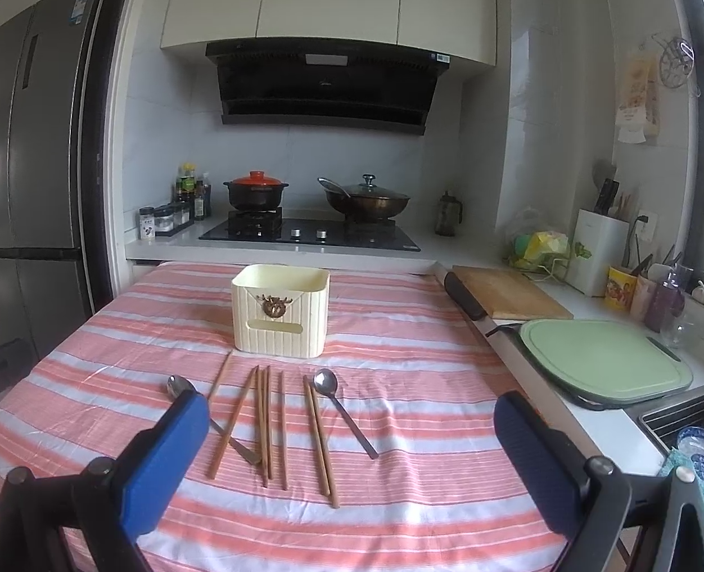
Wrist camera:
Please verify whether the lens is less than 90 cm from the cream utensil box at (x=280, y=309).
yes

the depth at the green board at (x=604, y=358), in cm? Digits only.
48.5

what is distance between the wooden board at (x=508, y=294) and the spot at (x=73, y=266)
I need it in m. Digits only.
1.332

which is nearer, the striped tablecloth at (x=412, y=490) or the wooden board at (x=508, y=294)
striped tablecloth

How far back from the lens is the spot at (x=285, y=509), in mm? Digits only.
293

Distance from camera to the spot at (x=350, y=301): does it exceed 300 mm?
yes

